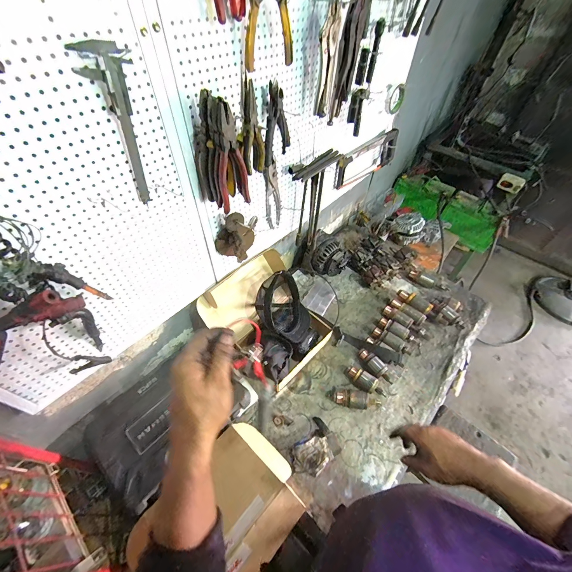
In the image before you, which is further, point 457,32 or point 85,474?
point 457,32

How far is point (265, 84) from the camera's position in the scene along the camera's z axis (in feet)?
1.947

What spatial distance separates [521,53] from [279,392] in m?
2.666

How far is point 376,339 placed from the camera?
38.12 inches

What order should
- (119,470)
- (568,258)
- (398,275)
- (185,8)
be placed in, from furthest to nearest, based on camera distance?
(568,258), (398,275), (119,470), (185,8)

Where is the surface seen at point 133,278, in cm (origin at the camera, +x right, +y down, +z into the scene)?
(-33.1, -1.6, 60.1)

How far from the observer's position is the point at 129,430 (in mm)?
720

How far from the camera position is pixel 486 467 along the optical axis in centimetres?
41.7

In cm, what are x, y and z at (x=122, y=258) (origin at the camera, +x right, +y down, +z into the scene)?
(-33.0, -5.6, 55.9)

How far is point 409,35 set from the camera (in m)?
0.856

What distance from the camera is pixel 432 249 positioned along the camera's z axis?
146.5cm

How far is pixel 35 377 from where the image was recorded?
21.71 inches

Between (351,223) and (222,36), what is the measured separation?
1084 mm

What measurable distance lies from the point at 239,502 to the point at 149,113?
0.805 meters

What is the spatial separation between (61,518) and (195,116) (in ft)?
2.892

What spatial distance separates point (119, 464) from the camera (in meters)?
0.681

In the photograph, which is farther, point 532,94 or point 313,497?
point 532,94

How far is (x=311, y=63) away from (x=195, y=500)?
0.850 meters

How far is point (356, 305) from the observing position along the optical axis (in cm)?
109.7

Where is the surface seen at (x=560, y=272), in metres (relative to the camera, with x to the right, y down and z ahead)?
(1.997, -0.095, 2.016)

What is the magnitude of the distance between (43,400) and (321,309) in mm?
831

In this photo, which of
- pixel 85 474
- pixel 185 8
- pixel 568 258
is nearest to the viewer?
pixel 185 8

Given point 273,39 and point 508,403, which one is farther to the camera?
point 508,403
